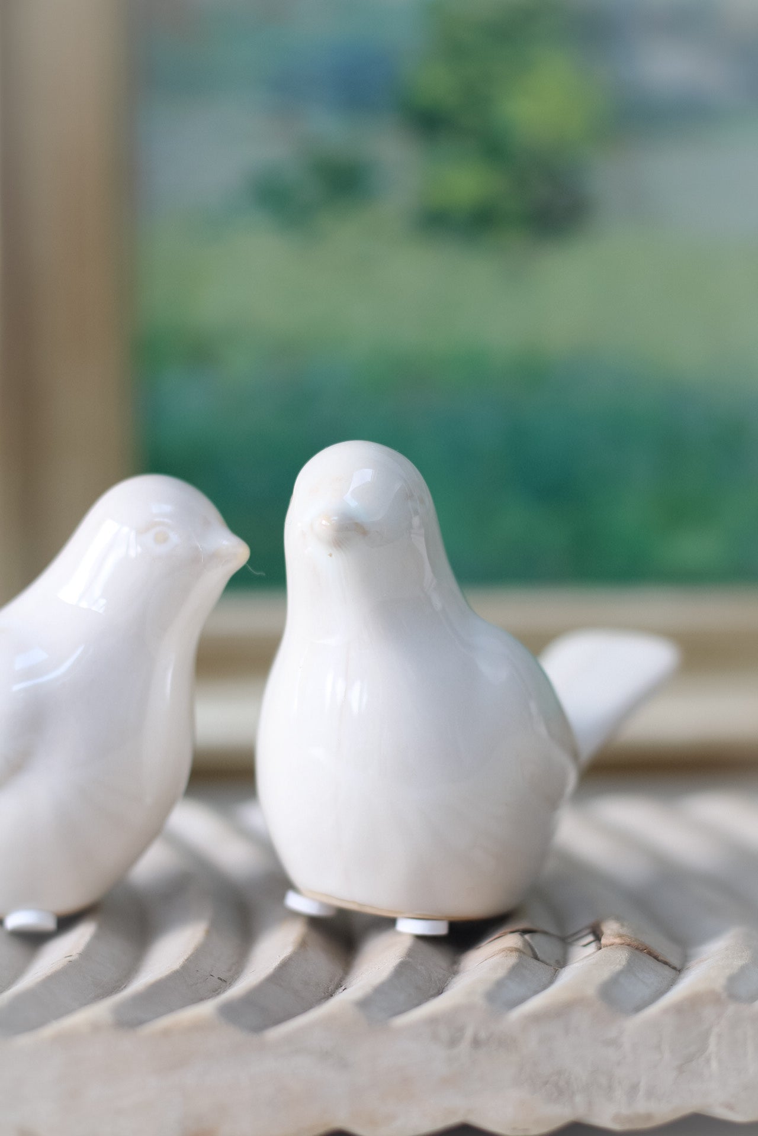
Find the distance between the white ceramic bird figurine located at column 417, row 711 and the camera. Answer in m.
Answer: ~0.315 metres.
